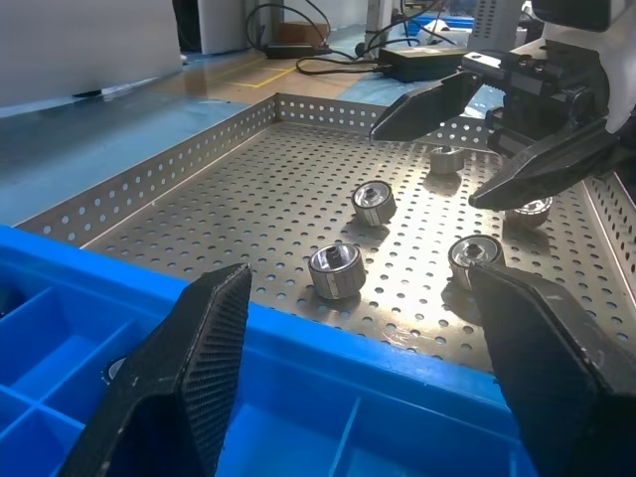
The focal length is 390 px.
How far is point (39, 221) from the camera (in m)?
0.292
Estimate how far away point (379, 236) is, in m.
0.329
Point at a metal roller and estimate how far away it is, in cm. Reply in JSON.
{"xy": [336, 267], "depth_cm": 26.2}
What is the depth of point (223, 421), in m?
0.076
